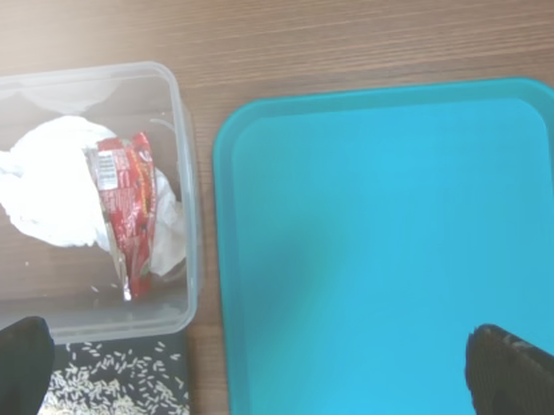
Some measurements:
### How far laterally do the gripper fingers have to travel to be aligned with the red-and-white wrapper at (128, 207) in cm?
10.9 cm to the left

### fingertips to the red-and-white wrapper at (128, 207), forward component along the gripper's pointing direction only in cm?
24.2 cm

